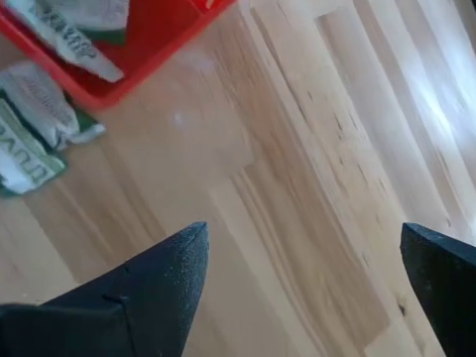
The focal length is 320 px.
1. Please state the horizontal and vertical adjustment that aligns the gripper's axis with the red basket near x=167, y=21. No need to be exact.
Left 3 in and up 3 in.
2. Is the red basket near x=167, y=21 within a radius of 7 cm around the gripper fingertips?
No.
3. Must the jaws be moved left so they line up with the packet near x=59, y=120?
Yes.
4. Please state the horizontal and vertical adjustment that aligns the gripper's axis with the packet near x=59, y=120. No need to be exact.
Left 5 in and up 1 in.
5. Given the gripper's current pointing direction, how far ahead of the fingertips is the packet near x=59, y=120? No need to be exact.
~3 in.
